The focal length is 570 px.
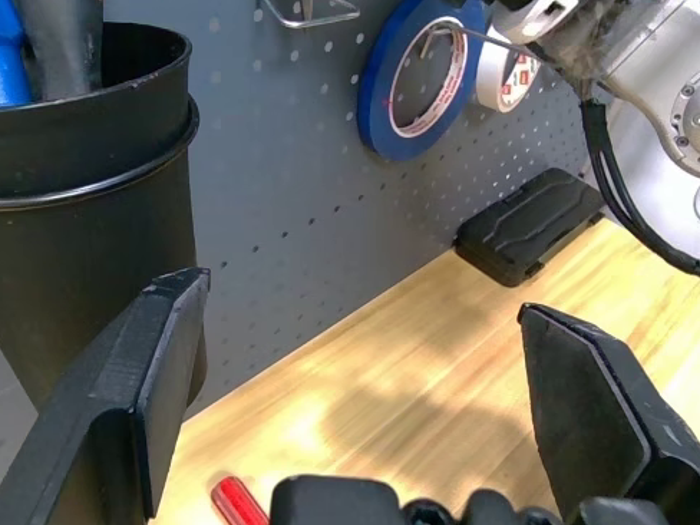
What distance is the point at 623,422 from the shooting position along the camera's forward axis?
8.4 cm

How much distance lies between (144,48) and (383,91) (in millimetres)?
194

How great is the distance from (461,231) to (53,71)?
1.445 feet

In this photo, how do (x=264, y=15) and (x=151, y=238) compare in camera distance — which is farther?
(x=264, y=15)

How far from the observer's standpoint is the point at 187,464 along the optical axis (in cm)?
40.5

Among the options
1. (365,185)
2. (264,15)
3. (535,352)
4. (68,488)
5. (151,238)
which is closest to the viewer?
(68,488)

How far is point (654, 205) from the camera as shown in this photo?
3.316ft

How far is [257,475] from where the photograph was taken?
15.73 inches

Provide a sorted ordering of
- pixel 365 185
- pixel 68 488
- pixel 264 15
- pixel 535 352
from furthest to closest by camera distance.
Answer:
pixel 365 185 → pixel 264 15 → pixel 535 352 → pixel 68 488

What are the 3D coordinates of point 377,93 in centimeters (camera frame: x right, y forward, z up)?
(1.6, 34.3, 10.1)

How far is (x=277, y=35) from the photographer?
0.929 ft

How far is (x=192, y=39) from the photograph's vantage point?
0.25 meters

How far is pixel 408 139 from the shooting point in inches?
15.58

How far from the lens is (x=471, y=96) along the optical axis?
444 mm

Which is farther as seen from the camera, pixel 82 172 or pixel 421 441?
pixel 421 441

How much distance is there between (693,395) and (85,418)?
0.50 metres

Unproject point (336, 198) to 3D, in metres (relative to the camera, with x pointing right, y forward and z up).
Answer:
(-0.010, 0.382, 0.043)

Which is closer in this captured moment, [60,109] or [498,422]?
[60,109]

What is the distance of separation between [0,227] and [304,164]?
224 millimetres

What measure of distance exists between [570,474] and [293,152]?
26.4cm

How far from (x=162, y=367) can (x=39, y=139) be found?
6.5 cm

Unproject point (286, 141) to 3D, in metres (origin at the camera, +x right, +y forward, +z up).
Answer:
(-0.037, 0.323, 0.069)

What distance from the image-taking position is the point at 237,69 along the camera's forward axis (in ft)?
0.91
